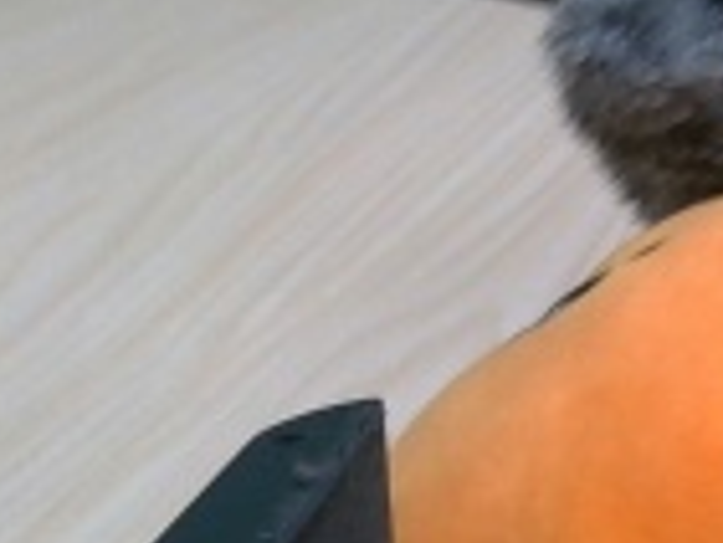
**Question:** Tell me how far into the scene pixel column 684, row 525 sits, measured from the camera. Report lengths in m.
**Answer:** 0.109

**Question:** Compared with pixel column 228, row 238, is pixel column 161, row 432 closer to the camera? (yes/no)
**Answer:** Yes.

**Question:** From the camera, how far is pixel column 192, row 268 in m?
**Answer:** 0.333

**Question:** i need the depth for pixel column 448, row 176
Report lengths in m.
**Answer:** 0.369

